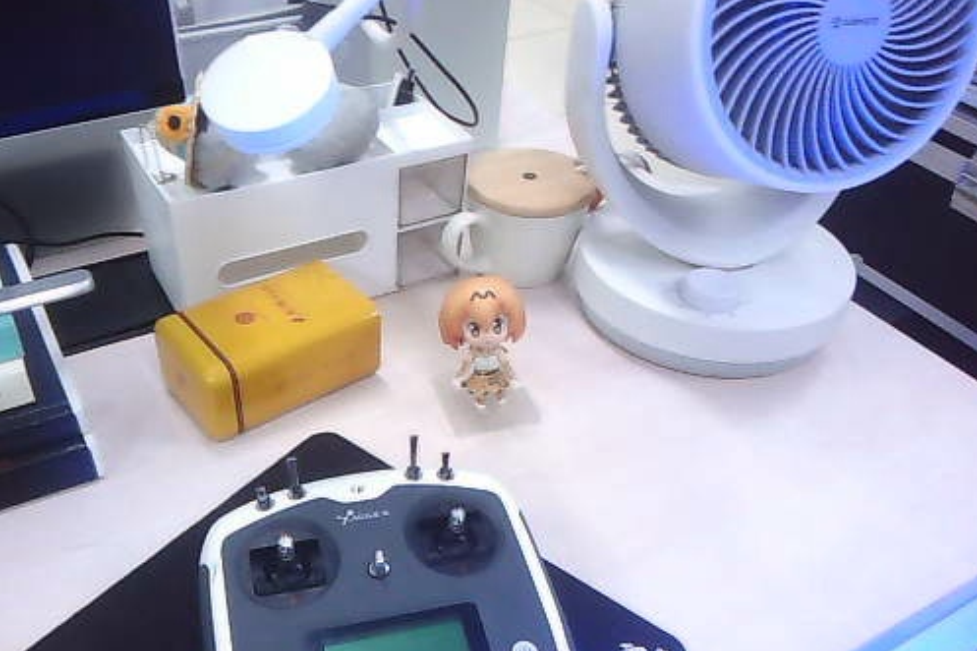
At full length, the yellow box at (x=282, y=341) measures close to one hundred fifty-one millimetres.
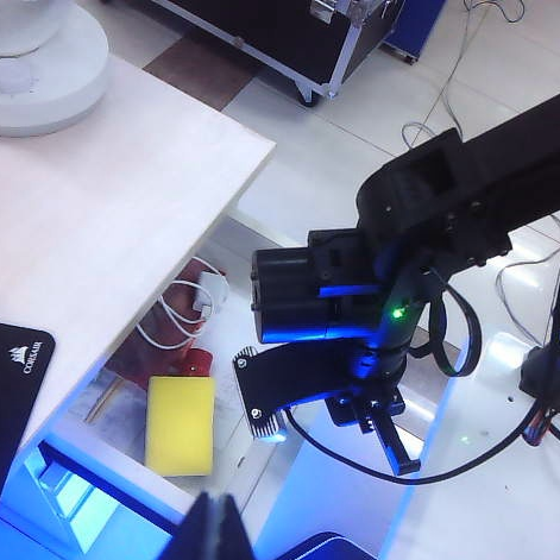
At full length, the sponge measures close to one hundred millimetres.
